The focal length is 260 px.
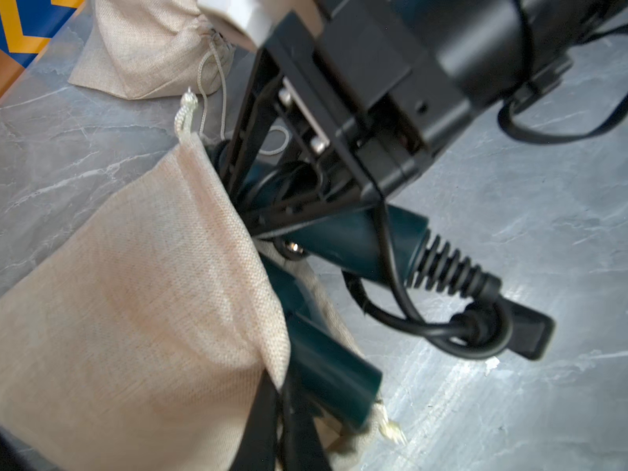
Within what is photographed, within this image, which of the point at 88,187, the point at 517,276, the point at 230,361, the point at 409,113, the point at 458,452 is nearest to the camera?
the point at 409,113

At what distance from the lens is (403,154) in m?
0.086

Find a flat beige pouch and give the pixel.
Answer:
(136,325)

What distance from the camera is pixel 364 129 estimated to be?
87 mm

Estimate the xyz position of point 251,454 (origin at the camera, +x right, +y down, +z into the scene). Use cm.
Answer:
(-1.4, 4.7, 5.9)

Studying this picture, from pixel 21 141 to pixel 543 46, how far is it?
18.26 inches

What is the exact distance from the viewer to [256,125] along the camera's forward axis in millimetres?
101

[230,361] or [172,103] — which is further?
[172,103]

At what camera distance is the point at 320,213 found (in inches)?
3.71

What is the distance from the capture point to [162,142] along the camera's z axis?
0.869 ft

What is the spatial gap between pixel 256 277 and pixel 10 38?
1.638 feet

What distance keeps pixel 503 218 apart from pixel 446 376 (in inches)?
5.02

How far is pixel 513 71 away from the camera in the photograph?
9.8 centimetres

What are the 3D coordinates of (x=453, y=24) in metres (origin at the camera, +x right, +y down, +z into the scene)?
(0.043, -0.063, 0.089)

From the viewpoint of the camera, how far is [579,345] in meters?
0.217

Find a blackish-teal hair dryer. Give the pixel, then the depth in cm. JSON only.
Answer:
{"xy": [351, 241], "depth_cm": 10.8}

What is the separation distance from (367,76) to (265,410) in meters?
0.091

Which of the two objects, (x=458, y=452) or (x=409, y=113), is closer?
(x=409, y=113)

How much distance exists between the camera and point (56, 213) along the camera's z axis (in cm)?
25.3
